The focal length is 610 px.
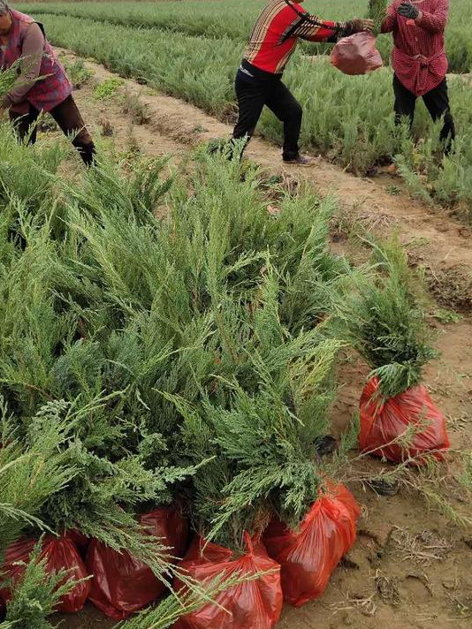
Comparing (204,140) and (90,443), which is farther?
(204,140)

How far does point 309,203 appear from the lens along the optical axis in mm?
2999

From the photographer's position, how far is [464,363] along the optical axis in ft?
10.5

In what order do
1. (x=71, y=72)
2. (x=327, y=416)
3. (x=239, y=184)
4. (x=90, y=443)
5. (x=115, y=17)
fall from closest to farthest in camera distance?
(x=90, y=443), (x=327, y=416), (x=239, y=184), (x=71, y=72), (x=115, y=17)

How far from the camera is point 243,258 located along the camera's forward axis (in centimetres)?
261

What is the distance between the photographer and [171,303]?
6.87 ft

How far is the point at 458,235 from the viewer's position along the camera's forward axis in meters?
4.27

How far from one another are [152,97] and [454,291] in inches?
271

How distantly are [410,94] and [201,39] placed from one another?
8592 millimetres

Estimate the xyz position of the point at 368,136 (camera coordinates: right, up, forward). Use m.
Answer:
(1.27, 1.72, 5.76)

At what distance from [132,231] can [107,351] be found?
1.90 ft

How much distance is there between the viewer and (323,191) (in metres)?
5.13

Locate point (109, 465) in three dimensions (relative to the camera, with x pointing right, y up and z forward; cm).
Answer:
(-34, -40, 164)

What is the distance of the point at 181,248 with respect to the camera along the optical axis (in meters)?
2.42

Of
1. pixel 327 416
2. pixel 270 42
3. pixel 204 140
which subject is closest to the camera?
pixel 327 416

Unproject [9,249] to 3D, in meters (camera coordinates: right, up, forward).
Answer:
(-0.90, 0.26, 2.38)

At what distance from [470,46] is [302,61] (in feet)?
8.57

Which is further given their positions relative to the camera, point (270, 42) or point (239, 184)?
point (270, 42)

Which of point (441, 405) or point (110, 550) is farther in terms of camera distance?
point (441, 405)

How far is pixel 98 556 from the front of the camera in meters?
1.92

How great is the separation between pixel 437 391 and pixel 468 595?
3.70 feet

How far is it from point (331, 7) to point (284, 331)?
19078mm

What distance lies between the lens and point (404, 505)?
2.36 meters
